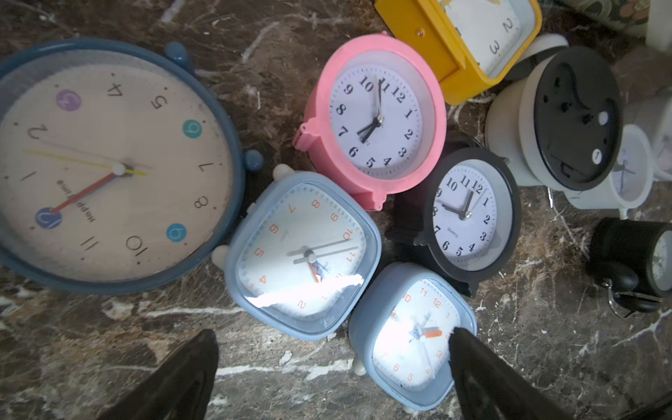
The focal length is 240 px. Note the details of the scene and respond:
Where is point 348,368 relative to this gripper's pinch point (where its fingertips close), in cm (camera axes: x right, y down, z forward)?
(1.3, 7.8, 10.8)

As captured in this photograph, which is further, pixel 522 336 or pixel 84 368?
pixel 522 336

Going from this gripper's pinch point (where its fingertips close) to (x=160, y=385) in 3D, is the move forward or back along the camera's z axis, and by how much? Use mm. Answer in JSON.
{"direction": "back", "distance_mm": 29}

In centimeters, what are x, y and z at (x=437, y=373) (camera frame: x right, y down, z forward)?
(8.8, 12.9, 19.7)

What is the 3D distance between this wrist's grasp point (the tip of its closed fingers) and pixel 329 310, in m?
0.070

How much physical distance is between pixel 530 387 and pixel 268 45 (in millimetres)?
225

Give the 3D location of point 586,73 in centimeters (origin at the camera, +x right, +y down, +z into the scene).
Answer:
(22.3, -11.2, 20.6)

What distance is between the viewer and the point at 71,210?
12.3 cm

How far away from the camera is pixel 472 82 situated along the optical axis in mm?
196

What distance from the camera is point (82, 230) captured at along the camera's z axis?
124 millimetres

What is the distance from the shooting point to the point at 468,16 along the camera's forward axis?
200 millimetres

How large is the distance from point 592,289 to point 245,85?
18.01 inches

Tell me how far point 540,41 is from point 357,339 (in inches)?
11.35

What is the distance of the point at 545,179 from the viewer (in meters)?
0.206

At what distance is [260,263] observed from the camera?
0.147 meters

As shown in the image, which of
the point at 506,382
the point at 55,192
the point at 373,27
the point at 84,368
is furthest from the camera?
the point at 373,27

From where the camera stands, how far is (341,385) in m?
0.201

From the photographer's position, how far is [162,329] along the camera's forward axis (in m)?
0.162

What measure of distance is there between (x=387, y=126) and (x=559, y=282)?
0.289m

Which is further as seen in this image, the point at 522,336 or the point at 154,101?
the point at 522,336

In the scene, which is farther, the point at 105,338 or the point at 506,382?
the point at 105,338

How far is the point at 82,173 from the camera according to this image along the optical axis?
0.124 metres

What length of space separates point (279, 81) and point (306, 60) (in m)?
0.028

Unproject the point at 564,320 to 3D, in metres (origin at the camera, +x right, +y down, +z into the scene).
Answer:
(0.283, 0.126, 0.287)

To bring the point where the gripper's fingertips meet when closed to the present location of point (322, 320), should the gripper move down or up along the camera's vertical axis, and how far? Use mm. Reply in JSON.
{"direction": "down", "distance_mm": 21}

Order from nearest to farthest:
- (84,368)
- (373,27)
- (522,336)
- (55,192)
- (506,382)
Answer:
(506,382)
(55,192)
(84,368)
(373,27)
(522,336)

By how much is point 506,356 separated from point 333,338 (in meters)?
0.206
